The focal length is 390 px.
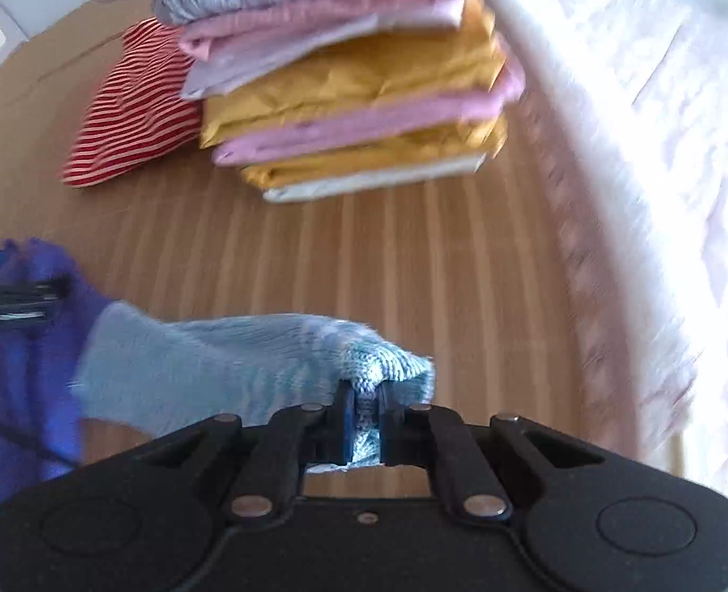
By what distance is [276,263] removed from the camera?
0.854 ft

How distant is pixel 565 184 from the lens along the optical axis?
0.245m

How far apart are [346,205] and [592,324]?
178 millimetres

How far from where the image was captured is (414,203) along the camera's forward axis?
261 mm

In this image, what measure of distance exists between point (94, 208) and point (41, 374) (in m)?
0.175

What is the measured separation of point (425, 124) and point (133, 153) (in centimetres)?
26.8

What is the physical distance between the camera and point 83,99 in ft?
1.491

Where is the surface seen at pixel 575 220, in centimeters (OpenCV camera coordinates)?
(14.0, -5.0, 23.3)

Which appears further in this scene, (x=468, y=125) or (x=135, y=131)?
(x=135, y=131)

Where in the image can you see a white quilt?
(663, 162)

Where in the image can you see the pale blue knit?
(211, 359)

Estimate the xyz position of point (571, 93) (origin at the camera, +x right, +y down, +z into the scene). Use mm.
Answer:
(179, -175, 276)

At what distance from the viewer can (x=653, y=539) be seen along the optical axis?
0.039 meters

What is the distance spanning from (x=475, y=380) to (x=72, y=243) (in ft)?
1.241

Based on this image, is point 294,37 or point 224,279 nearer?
point 294,37

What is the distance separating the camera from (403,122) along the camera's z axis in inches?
8.38

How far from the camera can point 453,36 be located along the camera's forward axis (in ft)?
0.581

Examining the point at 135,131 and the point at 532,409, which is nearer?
the point at 532,409

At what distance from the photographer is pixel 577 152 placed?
251mm
